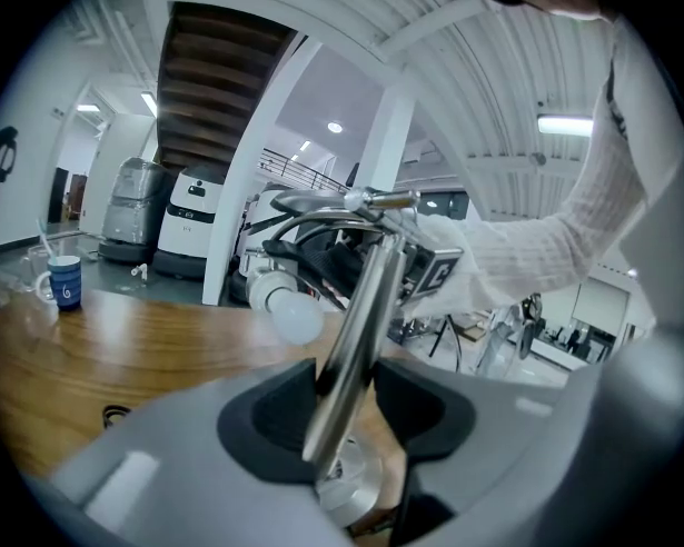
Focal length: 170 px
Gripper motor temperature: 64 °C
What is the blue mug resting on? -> On the wooden table.
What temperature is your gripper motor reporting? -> My gripper motor is reporting 64 °C.
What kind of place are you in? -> I'm indoors, in a workshop or office-like space with a staircase and a white ceiling.
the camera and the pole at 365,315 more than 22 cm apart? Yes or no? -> no
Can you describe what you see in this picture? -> My gripper is around a shiny metal bar with cables and fittings at its top, with a person's white-sleeved arm close by, a wooden table holding a blue mug, and large wheeled-looking machines in the background.
